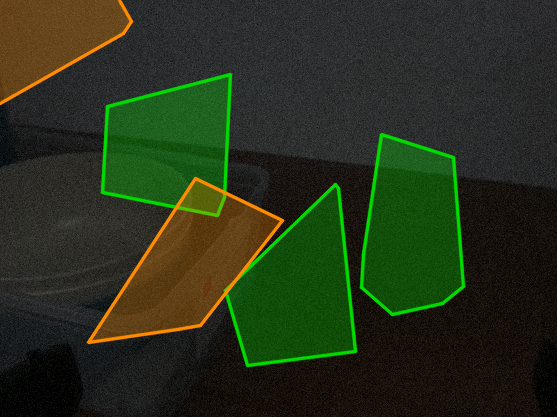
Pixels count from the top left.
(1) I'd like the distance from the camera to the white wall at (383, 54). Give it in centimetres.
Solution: 55.6cm
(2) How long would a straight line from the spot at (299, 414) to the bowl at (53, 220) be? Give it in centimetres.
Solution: 25.6cm
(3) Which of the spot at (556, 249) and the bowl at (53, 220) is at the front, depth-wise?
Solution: the bowl at (53, 220)
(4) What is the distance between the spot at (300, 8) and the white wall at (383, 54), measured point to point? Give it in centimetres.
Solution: 11.8cm
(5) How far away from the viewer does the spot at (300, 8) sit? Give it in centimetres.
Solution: 55.4cm
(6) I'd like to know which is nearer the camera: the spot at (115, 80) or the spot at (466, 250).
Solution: the spot at (466, 250)
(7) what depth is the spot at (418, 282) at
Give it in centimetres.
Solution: 40.1cm
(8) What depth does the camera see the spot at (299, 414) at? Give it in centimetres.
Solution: 28.1cm
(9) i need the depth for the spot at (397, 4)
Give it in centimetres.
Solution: 52.6cm
